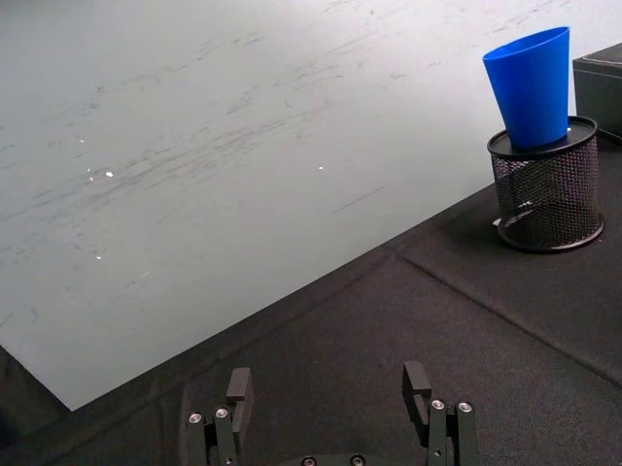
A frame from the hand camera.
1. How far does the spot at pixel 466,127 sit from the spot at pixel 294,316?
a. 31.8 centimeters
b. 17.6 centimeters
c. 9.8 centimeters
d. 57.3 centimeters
d.
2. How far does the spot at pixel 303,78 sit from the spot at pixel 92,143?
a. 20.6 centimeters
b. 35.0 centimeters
b.
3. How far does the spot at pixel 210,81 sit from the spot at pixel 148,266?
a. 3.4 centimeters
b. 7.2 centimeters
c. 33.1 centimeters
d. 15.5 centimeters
c.
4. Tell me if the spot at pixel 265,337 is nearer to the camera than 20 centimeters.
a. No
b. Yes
a.
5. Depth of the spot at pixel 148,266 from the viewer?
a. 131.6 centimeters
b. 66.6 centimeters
b.
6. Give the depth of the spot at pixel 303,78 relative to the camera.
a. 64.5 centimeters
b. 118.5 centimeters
a.
